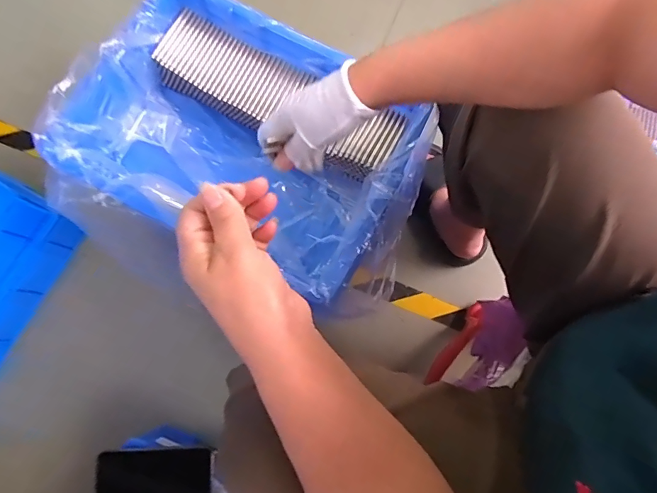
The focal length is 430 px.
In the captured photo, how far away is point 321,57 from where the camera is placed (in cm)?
56.5

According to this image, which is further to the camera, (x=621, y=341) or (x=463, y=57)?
(x=463, y=57)

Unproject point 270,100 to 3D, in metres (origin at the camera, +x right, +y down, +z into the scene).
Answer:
(-0.081, -0.205, 0.598)

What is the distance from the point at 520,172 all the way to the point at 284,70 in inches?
14.13

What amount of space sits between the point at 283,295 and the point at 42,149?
41.8 cm

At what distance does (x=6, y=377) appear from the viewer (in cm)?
80.1

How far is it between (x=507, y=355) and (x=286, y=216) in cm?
35.7

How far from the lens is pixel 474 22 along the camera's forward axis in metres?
0.32

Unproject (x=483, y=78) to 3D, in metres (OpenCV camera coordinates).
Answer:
(0.129, -0.140, 0.346)

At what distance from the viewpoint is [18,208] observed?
66.8cm

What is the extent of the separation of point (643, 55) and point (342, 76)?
0.22 metres

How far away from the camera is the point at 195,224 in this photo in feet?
0.97

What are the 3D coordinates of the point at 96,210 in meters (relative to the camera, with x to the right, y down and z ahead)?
(-0.277, -0.043, 0.524)

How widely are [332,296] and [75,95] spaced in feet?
1.33

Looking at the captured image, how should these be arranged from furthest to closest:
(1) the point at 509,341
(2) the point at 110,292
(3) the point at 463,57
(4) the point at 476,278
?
(2) the point at 110,292
(4) the point at 476,278
(1) the point at 509,341
(3) the point at 463,57

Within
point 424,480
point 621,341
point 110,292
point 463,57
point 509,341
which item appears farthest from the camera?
point 110,292

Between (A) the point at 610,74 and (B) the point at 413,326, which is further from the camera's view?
(B) the point at 413,326

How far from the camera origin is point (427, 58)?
343mm

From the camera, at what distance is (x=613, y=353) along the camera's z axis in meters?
0.24

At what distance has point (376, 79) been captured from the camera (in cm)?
35.7

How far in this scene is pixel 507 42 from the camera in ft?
1.06

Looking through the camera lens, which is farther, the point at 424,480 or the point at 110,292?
the point at 110,292

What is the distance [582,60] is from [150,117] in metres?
0.56
